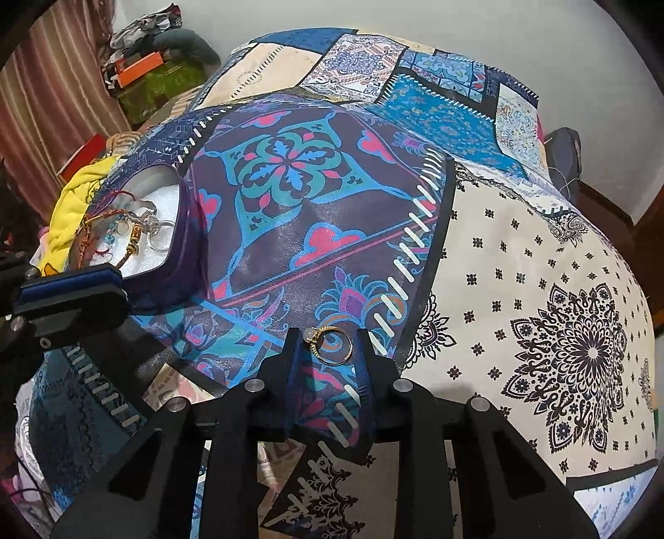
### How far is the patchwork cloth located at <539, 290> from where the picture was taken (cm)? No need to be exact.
Estimated at 11cm.

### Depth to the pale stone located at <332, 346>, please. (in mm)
I'd say 124mm.

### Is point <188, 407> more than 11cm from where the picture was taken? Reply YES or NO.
NO

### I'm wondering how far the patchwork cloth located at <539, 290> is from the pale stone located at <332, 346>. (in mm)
Just about 130mm.

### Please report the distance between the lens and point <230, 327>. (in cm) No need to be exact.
It's about 13cm away.

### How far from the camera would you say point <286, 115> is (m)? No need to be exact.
0.18m, roughly.

